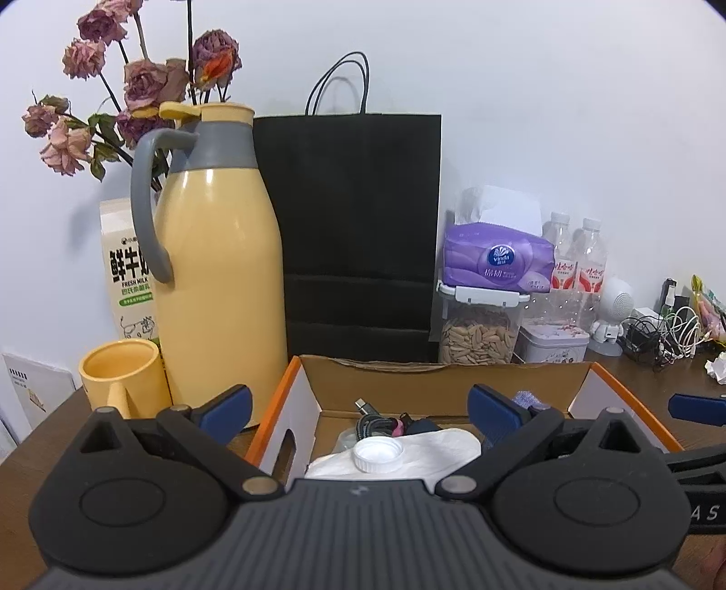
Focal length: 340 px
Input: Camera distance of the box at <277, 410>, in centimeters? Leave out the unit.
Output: 23.9
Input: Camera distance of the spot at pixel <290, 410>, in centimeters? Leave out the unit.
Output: 26.7
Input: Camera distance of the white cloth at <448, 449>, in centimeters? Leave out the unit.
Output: 18.9
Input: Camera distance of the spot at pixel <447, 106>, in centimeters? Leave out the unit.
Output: 43.7
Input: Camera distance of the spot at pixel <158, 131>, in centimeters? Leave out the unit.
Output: 20.0
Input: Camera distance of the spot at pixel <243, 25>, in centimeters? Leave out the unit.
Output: 39.2
